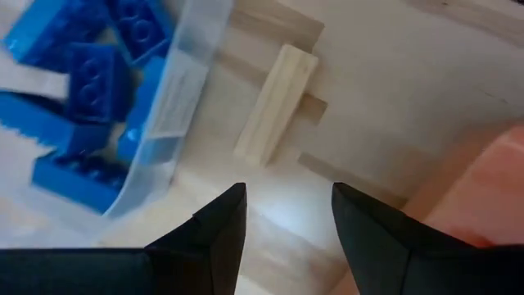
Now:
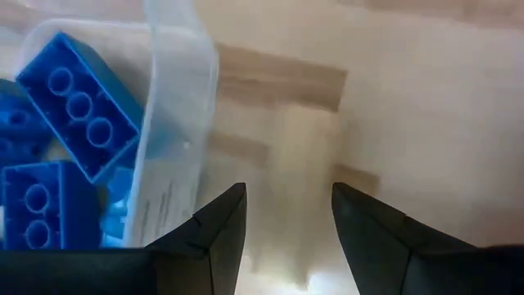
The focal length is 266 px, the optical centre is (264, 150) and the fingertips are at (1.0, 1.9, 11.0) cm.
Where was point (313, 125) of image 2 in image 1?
[294, 60]
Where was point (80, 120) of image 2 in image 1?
[128, 19]
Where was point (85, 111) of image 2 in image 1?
[132, 13]
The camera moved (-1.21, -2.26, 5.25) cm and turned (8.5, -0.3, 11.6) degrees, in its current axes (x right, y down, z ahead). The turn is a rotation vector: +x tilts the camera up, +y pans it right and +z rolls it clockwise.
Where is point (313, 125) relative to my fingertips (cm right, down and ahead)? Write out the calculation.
In image 1: (294, 60)
Lens distortion: small
Corrected for the turn = (294, 60) rotated by (-8.5, 0.3, -11.6) degrees = (280, 98)
Disparity in x = 280 − 313 = -33 px
Pixels from centre = 280 − 264 = 16 px
Depth = (focal length × move right − pixels from centre × move ahead) ÷ disparity = (266 × (-1.21) − 16 × 5.25) ÷ (-33) = (-321.86 − 84) ÷ (-33) = -405.86 ÷ (-33) = 12.3 cm
Right of the camera = (x − centre x) × depth ÷ focal length = (313 − 264) × 12.3 ÷ 266 = 2.3 cm
Down from the camera = (y − centre y) × depth ÷ focal length = (125 − 150) × 12.3 ÷ 266 = -1.2 cm
From the fingertips = (right, down, depth) − fingertips = (2.3, -1.2, 12.3) − (1.0, 1.9, 11.0) = (1.3, -3.1, 1.3) cm
If I closed now, would that point be between the fingertips? no
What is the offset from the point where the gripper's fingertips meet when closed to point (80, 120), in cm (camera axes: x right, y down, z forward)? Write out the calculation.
In image 1: (128, 19)
Lens distortion: small
Corrected for the turn = (128, 19) rotated by (-8.5, 0.3, -11.6) degrees = (118, 93)
Disparity in x = 118 − 80 = 38 px
Pixels from centre = 118 − 264 = -146 px
Depth = (focal length × move right − pixels from centre × move ahead) ÷ disparity = (266 × (-1.21) − (-146) × 5.25) ÷ 38 = (-321.86 − (-766.5)) ÷ 38 = 444.64 ÷ 38 = 11.7 cm
Right of the camera = (x − centre x) × depth ÷ focal length = (80 − 264) × 11.7 ÷ 266 = -8.1 cm
Down from the camera = (y − centre y) × depth ÷ focal length = (120 − 150) × 11.7 ÷ 266 = -1.3 cm
From the fingertips = (right, down, depth) − fingertips = (-8.1, -1.3, 11.7) − (1.0, 1.9, 11.0) = (-9.1, -3.2, 0.7) cm
If I closed now, would that point be between the fingertips? no
